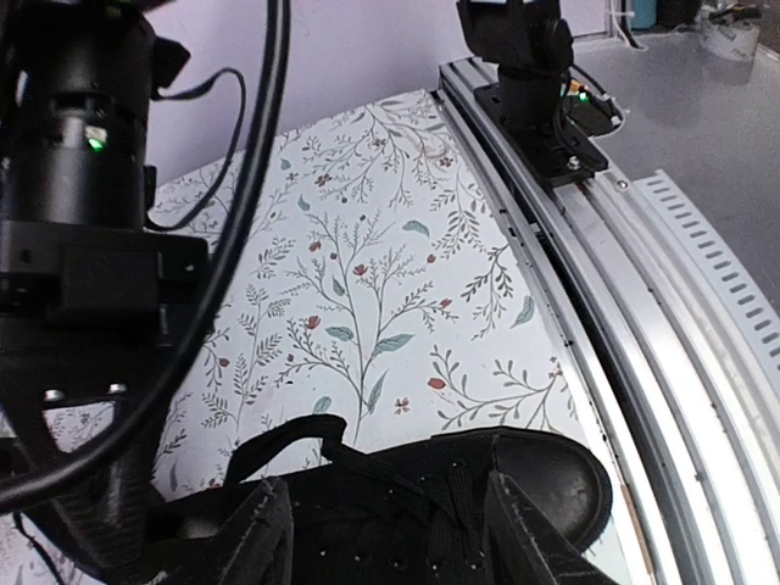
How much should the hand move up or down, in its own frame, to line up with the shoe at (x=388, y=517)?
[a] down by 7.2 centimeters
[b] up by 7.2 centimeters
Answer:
[a] down by 7.2 centimeters
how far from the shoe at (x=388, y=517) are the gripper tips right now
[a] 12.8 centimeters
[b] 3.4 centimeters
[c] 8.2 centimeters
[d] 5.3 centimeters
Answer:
[c] 8.2 centimeters
